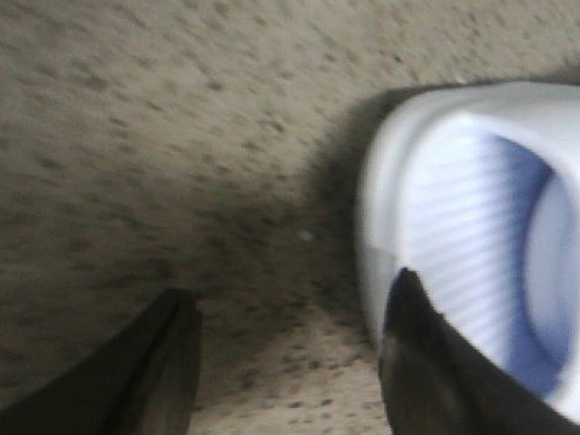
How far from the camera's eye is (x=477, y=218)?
0.499ft

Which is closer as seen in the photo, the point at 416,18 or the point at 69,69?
the point at 69,69

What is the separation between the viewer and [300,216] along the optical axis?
0.496 feet

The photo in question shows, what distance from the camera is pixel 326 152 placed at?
0.153 meters

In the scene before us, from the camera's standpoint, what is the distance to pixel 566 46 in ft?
0.625

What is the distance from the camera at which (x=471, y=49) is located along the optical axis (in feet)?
0.561

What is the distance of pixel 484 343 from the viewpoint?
15.6cm

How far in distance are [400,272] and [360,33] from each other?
68 millimetres

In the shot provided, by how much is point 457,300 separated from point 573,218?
0.117 ft

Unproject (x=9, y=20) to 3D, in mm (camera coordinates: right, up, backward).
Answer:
(-54, 38, -117)

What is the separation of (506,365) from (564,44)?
0.344 ft

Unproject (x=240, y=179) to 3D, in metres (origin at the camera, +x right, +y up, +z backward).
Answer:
(-0.012, 0.009, -0.142)

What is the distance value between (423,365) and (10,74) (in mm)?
94

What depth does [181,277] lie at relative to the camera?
5.43 inches

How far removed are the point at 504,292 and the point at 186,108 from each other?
0.096 metres

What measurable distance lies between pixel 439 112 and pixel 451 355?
2.91 inches

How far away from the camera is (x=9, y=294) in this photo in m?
0.122

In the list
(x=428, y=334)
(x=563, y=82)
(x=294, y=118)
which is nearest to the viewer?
(x=428, y=334)

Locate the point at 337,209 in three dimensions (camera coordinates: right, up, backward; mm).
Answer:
(12, 2, -156)

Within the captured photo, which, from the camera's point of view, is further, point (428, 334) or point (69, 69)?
point (69, 69)

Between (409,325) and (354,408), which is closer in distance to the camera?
(409,325)

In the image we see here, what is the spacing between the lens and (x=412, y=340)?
0.104m

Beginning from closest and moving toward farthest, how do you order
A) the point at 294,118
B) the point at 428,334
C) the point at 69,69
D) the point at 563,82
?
the point at 428,334, the point at 69,69, the point at 294,118, the point at 563,82
